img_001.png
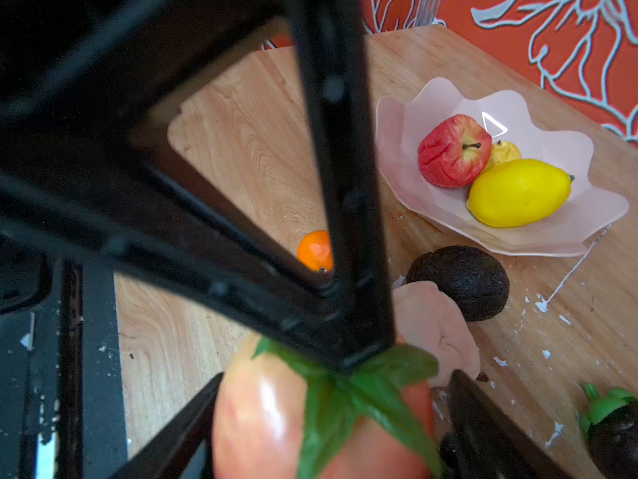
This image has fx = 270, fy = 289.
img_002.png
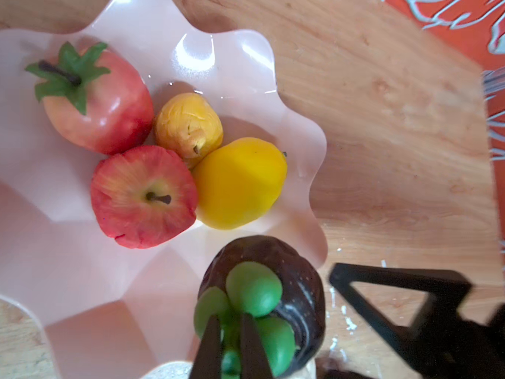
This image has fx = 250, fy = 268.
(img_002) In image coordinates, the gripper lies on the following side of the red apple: right.
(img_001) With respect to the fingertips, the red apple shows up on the right side of the frame.
